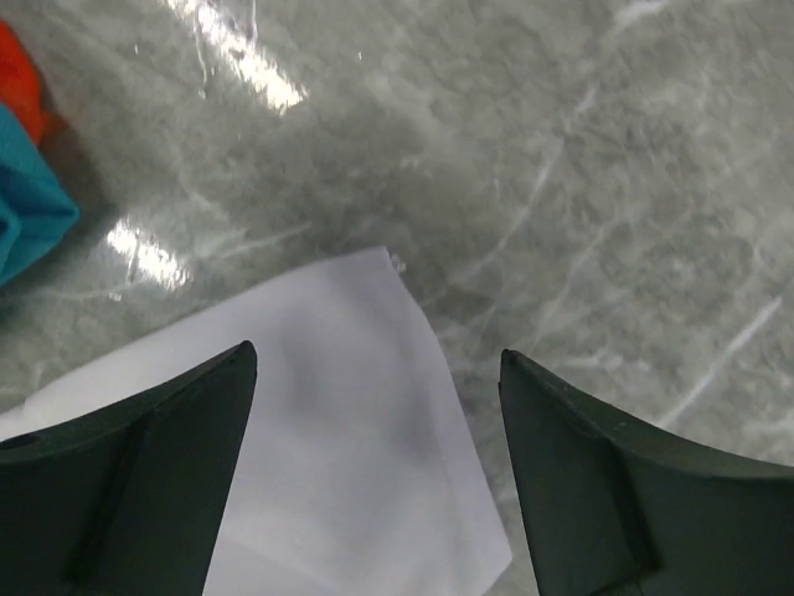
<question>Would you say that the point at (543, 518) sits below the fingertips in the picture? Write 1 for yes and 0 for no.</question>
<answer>1</answer>
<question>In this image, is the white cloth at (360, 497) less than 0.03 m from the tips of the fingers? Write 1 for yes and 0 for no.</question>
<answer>0</answer>
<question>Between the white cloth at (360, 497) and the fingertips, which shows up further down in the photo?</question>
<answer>the white cloth at (360, 497)</answer>
